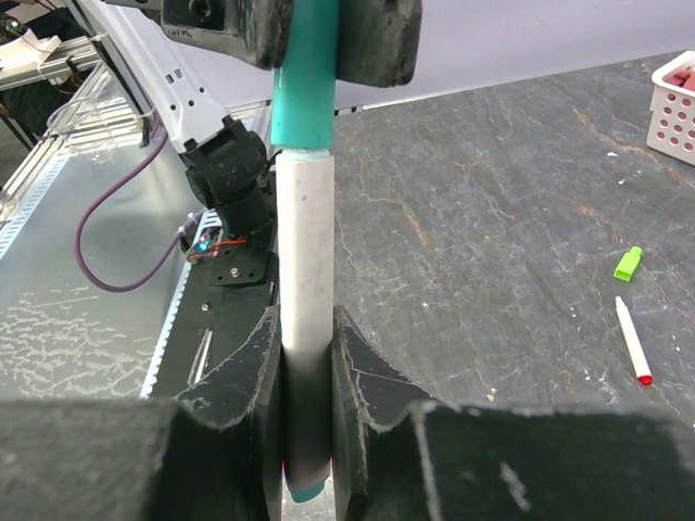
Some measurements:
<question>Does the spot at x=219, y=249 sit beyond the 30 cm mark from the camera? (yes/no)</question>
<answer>yes</answer>
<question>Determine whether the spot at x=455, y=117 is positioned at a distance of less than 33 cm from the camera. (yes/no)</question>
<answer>no</answer>
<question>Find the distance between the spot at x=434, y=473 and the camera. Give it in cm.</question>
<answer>approx. 3.4 cm</answer>
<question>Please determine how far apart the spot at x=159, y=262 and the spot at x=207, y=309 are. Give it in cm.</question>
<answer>approx. 11.2 cm</answer>
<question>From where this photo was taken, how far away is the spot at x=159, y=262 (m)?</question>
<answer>approx. 0.581 m</answer>
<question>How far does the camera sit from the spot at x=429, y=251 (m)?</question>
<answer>approx. 0.518 m</answer>
